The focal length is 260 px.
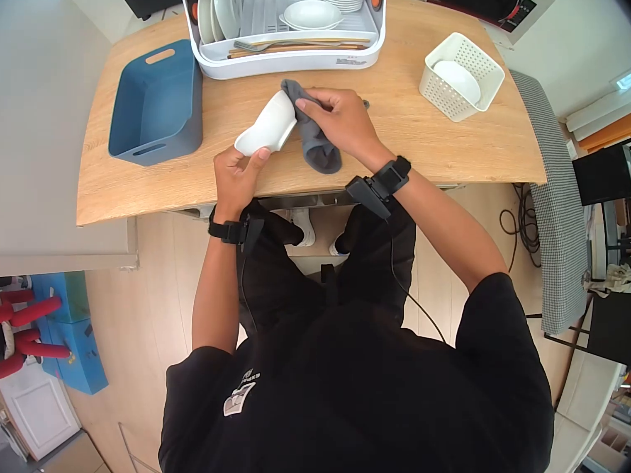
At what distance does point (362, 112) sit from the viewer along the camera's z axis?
0.315m

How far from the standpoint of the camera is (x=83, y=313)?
102.4cm

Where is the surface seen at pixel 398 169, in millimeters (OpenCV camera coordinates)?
(104, -84, 301)

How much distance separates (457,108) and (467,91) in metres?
0.063

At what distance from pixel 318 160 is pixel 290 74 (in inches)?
9.06

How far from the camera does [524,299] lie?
1225 mm

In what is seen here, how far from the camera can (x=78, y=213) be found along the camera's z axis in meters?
0.399

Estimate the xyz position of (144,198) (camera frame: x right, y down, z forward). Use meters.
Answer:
(-0.334, -0.076, 0.418)

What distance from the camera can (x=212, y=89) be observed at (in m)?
0.433

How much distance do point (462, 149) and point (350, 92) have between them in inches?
11.51

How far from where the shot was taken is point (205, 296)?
36.5 cm

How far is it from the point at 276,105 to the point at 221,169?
0.125m

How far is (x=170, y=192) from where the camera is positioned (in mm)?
421

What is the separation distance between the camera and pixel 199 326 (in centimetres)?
36.0

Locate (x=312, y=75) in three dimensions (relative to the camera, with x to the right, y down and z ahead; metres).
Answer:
(-0.001, -0.330, 0.450)

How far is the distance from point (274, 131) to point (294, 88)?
7.3 cm

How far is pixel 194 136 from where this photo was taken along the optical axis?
0.407 metres
